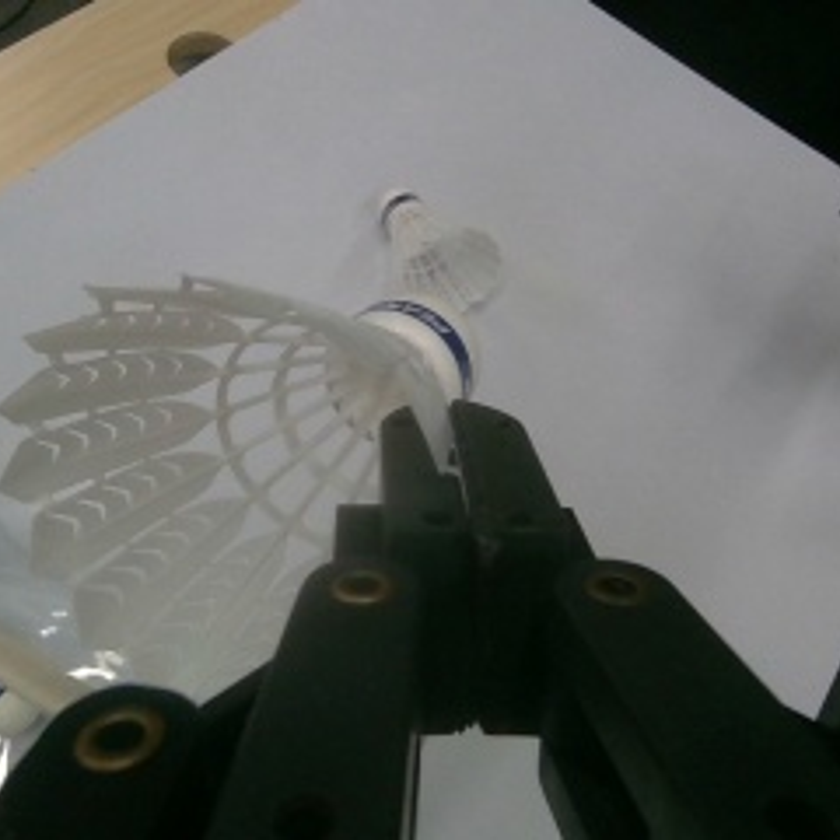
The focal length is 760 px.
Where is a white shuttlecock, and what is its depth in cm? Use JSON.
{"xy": [446, 253], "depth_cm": 42.9}
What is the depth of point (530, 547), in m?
0.080
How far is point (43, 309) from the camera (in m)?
0.387
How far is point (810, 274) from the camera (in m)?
0.491
